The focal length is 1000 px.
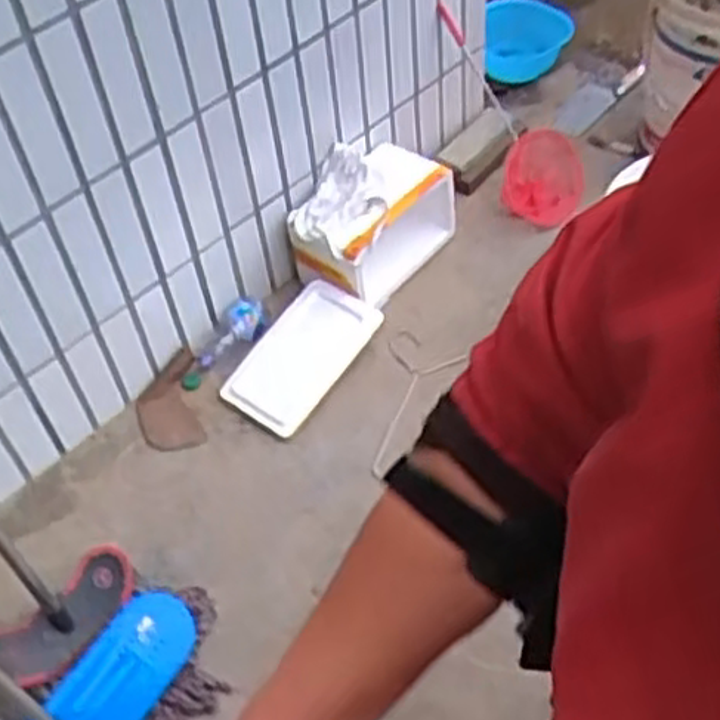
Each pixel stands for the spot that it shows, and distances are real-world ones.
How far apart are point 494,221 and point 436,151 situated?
0.533ft

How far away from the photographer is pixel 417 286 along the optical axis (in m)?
1.701

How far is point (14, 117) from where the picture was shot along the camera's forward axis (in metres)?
1.241

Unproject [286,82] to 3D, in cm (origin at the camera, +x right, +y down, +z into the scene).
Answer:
(-11.0, -41.5, 148.8)

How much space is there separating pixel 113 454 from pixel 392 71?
77.8 centimetres

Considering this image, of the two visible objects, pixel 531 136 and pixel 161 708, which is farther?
pixel 531 136

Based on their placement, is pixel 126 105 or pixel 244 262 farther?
pixel 244 262

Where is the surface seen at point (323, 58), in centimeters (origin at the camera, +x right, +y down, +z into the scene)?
(-5.6, -45.6, 151.0)

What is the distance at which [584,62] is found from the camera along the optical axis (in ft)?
6.251

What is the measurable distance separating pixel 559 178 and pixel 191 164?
25.28 inches

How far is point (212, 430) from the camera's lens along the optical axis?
1.627 metres

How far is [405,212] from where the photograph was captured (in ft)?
5.442

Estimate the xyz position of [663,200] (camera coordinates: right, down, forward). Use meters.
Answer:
(0.083, -0.044, 0.274)

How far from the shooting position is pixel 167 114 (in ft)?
4.516

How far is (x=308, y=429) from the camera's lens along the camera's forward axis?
1609 millimetres

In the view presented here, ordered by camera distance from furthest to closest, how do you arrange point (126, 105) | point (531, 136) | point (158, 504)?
1. point (531, 136)
2. point (158, 504)
3. point (126, 105)

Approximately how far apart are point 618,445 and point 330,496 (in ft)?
4.262

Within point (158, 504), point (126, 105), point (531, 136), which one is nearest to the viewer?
point (126, 105)

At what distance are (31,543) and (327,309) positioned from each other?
0.589 meters

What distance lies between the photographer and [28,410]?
1.526m

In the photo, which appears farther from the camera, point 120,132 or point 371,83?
point 371,83

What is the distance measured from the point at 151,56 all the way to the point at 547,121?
805 millimetres

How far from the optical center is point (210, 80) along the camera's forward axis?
54.37 inches
